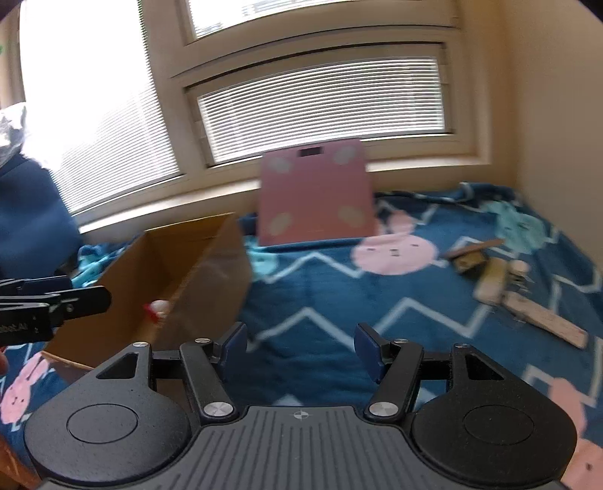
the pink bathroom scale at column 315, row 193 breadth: 0.256 metres.
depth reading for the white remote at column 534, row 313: 0.281 metres.
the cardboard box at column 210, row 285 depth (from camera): 0.362 metres.
